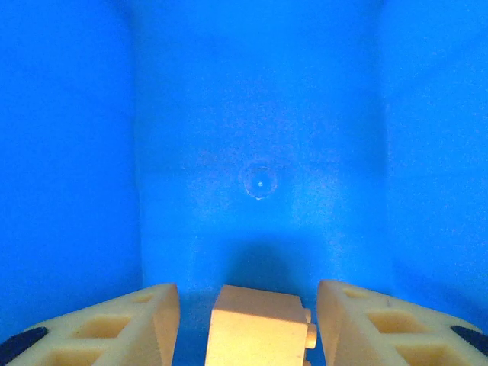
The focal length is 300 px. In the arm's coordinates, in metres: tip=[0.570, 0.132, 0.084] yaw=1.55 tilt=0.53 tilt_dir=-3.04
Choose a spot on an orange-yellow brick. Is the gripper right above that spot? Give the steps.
Orange-yellow brick: pixel (259, 328)
Where the gripper would land: (255, 263)
Error right in the picture ≈ 0.003 m
Error up in the picture ≈ -0.018 m
Picture right, in the arm's axes = (cos(yaw), sin(yaw)) = (cos(1.55), sin(1.55)) = (0.021, 1.000)
Picture up, in the arm's axes = (-sin(yaw), cos(yaw)) = (-1.000, 0.021)
Move = error right · picture right + error up · picture up = 0.003 · (0.021, 1.000) + (-0.018) · (-1.000, 0.021) = (0.018, 0.003) m
New position = tip + move = (0.570, 0.132) + (0.018, 0.003) = (0.588, 0.135) m
Distance to move = √(0.018² + 0.003²) = 0.018 m
Lined up (within 0.02 m)? 0.018 < 0.02, so yes
